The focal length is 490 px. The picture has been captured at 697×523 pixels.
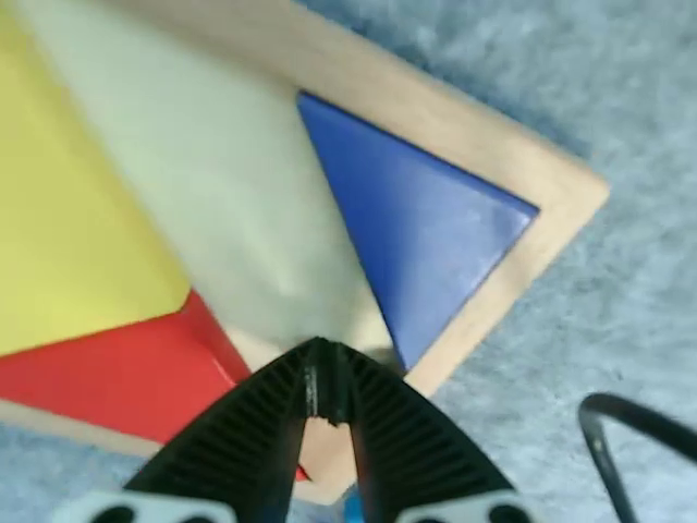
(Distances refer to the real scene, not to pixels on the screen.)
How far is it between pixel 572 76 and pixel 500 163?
0.063ft

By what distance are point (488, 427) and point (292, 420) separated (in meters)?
0.07

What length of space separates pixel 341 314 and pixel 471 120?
0.05 meters

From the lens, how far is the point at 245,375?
122 mm

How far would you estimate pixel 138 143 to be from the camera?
0.09 meters

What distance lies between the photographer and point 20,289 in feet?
0.33

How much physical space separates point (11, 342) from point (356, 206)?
8.3 centimetres

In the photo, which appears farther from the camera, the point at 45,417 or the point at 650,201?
the point at 45,417

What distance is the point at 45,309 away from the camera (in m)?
0.10

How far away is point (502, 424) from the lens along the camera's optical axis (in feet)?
0.46

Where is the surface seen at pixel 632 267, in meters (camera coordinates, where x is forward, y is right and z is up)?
(0.109, 0.060, -0.001)

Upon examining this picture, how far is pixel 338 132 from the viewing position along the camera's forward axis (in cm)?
8.3

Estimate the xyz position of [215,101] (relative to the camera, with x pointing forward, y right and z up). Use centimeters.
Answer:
(8.6, -2.5, 2.8)

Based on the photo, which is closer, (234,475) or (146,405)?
(234,475)

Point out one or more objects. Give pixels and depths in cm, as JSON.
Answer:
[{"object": "blue triangle", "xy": [418, 234], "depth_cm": 9.5}]

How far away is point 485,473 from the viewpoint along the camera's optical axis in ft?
0.27

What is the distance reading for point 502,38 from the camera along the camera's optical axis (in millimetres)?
82

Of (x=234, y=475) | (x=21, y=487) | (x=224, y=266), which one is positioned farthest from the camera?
(x=21, y=487)
